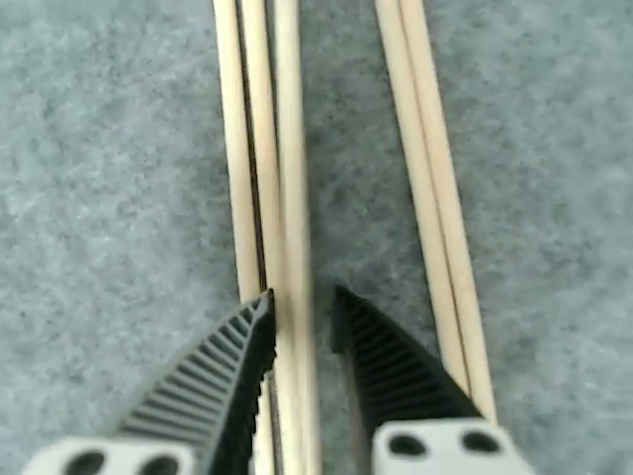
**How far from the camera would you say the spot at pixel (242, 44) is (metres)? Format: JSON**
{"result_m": 0.12}

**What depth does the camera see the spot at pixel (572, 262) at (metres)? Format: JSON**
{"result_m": 0.12}

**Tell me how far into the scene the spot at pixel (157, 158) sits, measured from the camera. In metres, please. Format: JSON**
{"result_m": 0.12}

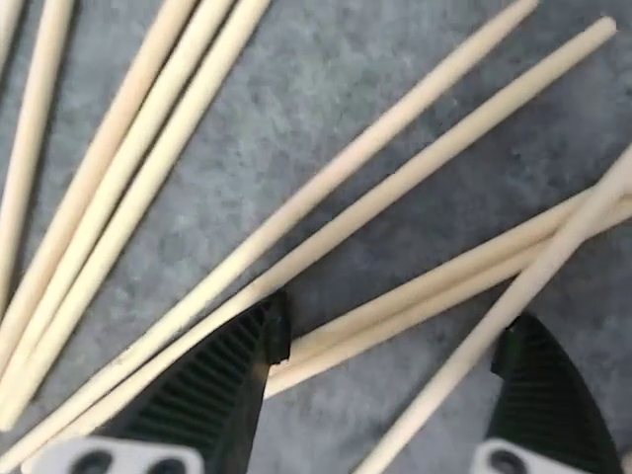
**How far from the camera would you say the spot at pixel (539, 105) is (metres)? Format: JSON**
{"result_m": 0.11}

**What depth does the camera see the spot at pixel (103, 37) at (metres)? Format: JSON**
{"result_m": 0.11}

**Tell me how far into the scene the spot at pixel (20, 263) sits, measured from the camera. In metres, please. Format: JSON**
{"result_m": 0.13}

